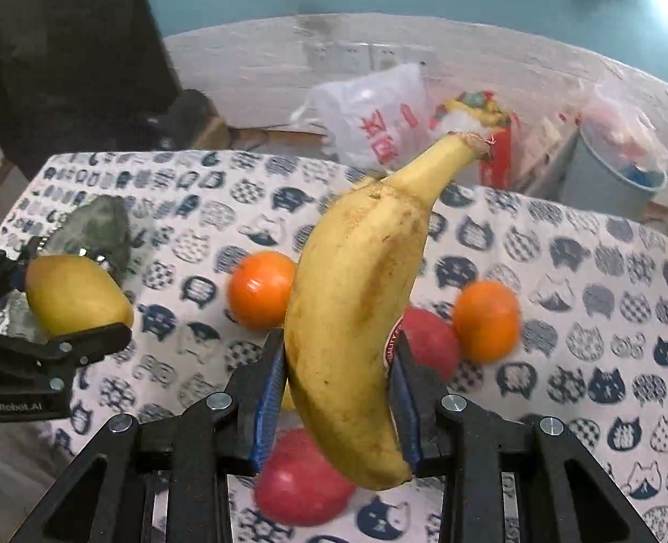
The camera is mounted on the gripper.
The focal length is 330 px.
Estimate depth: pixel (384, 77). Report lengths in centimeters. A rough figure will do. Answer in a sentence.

Pixel (384, 77) appears at a camera distance of 67 centimeters.

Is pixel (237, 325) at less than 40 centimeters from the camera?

Yep.

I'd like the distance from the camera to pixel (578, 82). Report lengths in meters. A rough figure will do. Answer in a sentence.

The distance between the lens and pixel (578, 82) is 0.49 meters.

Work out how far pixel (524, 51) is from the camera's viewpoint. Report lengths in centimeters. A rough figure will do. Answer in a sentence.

Pixel (524, 51) is at a depth of 53 centimeters.

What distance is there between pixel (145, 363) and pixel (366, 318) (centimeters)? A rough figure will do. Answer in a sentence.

A straight line from pixel (145, 363) to pixel (366, 318) would be 27 centimeters long.

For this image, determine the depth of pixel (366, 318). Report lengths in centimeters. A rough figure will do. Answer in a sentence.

Pixel (366, 318) is at a depth of 9 centimeters.

